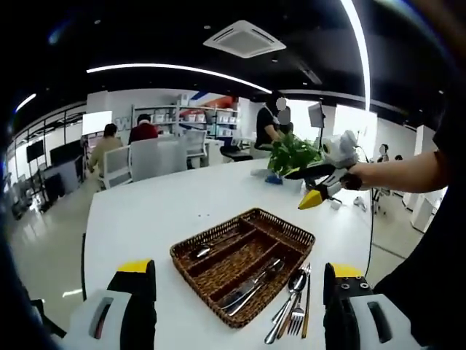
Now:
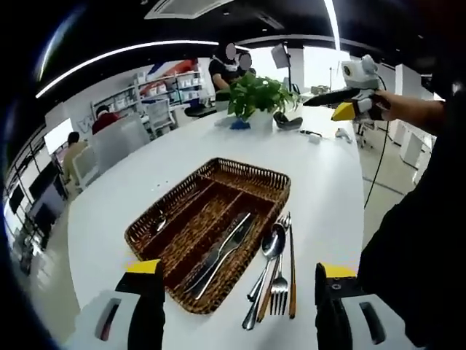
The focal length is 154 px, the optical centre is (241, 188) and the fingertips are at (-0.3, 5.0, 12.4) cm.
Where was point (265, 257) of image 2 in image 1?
[289, 292]
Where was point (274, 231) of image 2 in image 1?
[299, 273]
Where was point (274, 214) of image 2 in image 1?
[300, 262]
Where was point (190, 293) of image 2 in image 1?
[226, 310]
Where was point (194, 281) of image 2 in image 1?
[230, 302]
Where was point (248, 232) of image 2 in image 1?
[278, 273]
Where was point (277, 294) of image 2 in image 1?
[295, 319]
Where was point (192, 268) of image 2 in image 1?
[230, 292]
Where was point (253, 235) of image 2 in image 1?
[281, 275]
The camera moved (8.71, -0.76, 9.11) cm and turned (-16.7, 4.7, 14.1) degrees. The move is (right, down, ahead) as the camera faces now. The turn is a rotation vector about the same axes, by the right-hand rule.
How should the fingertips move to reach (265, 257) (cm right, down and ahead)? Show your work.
Match in image 1: (289, 292)
Lens distortion: too large to triangulate
Estimated depth ≈ 26.8 cm
Right of the camera ≈ 4.6 cm
Down from the camera ≈ 12.9 cm
Offset = (right, down, depth) − fingertips = (4.6, 12.9, 26.8) − (-0.3, 5.0, 12.4) = (4.9, 7.9, 14.4) cm
Would the fingertips close on that exact spot? no
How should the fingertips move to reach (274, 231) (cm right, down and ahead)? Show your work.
Match in image 1: (299, 273)
Lens distortion: too large to triangulate
Estimated depth ≈ 27.7 cm
Right of the camera ≈ 6.3 cm
Down from the camera ≈ 8.0 cm
Offset = (right, down, depth) − fingertips = (6.3, 8.0, 27.7) − (-0.3, 5.0, 12.4) = (6.6, 3.0, 15.3) cm
Would the fingertips close on that exact spot? no
